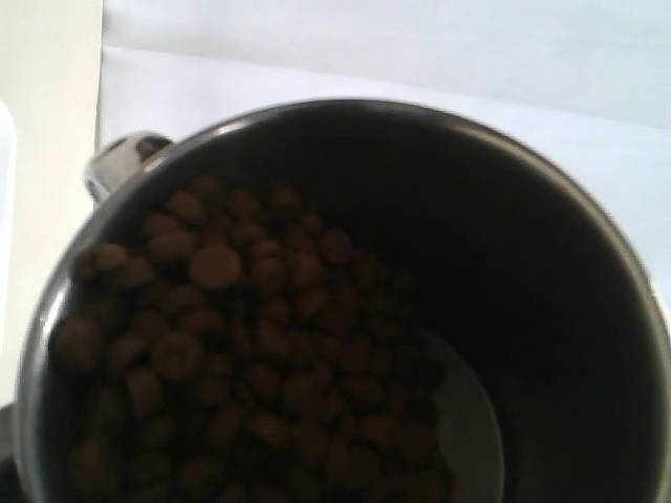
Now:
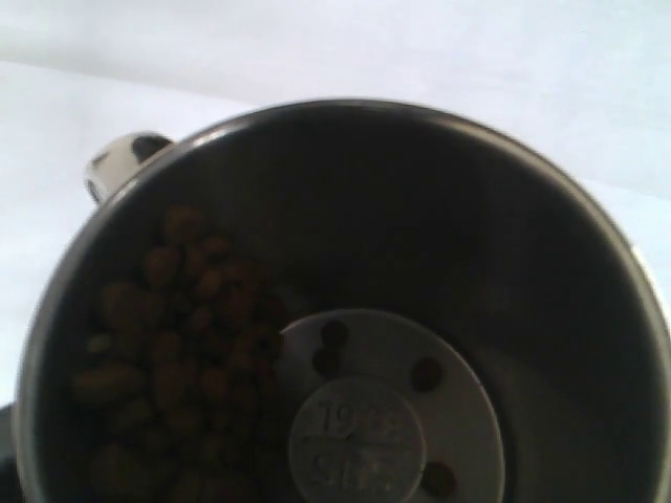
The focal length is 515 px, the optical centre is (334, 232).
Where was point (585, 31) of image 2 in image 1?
out of view
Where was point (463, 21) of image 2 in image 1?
out of view
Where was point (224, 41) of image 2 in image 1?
[334, 15]
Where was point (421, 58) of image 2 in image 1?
[545, 16]
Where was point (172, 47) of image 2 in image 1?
[284, 26]
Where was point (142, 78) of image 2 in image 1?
[256, 58]
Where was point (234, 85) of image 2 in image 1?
[344, 60]
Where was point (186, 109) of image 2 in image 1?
[297, 87]
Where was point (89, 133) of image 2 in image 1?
[210, 115]
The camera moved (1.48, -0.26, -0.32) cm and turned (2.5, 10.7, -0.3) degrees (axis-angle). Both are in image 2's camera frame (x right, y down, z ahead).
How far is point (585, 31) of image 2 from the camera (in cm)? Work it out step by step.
Match in image 1: out of view, so can't triangulate
Estimated depth: about 55.2 cm
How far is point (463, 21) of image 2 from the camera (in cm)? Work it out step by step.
Match in image 1: out of view, so can't triangulate
Estimated depth: about 54.9 cm
